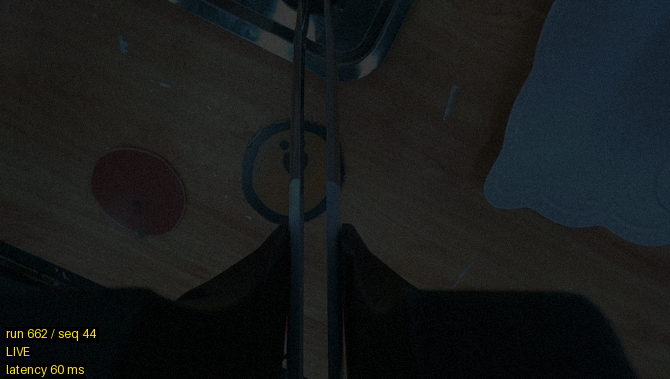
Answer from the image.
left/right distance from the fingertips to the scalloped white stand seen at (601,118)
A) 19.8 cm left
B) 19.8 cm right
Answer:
B) 19.8 cm right
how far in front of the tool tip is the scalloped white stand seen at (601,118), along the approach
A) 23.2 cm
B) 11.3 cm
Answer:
B) 11.3 cm
